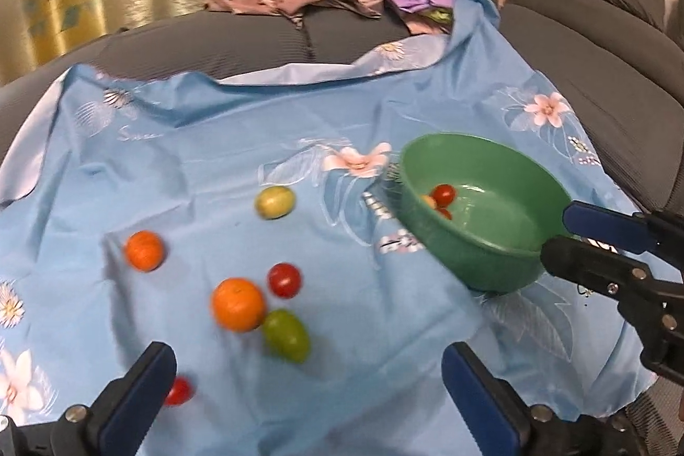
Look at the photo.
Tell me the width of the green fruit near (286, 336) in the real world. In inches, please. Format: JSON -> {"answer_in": 1.8}
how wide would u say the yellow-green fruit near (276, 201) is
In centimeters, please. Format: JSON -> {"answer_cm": 4.7}
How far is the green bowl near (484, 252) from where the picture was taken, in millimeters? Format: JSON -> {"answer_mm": 233}
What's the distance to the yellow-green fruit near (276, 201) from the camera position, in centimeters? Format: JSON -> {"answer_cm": 34.3}
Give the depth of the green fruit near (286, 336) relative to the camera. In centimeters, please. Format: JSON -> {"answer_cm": 23.6}
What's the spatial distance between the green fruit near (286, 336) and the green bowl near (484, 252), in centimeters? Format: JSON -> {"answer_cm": 17.0}
